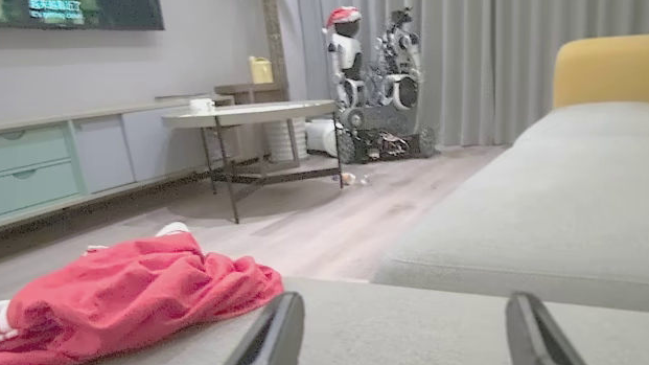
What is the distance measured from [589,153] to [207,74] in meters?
2.700

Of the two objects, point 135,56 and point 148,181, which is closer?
point 148,181

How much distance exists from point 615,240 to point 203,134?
243.8 cm

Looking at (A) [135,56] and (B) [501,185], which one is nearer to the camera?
(B) [501,185]

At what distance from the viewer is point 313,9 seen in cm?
426.8

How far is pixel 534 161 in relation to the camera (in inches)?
46.19

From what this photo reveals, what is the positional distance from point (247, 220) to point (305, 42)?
235.4 centimetres

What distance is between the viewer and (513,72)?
11.898 feet

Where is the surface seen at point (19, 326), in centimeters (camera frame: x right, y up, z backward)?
(-24.7, -11.8, -44.0)

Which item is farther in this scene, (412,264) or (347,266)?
(347,266)

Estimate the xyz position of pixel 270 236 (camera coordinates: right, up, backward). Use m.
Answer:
(-0.212, -0.217, -2.075)

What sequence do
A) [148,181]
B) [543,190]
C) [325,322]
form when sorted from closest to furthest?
1. [325,322]
2. [543,190]
3. [148,181]

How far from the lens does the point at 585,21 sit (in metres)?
3.345

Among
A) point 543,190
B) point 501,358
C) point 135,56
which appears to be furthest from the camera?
point 135,56

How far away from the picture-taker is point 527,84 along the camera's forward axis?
3596 mm

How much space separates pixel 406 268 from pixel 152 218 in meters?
2.045

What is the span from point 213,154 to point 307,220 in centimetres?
101.9

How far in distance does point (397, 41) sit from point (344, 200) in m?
1.565

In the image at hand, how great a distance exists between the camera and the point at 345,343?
41.4cm

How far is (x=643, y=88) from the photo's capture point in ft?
8.093

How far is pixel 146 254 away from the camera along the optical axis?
20.32 inches

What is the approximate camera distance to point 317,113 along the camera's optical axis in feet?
8.116

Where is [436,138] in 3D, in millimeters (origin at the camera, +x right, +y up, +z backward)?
(854, 335, -3963)
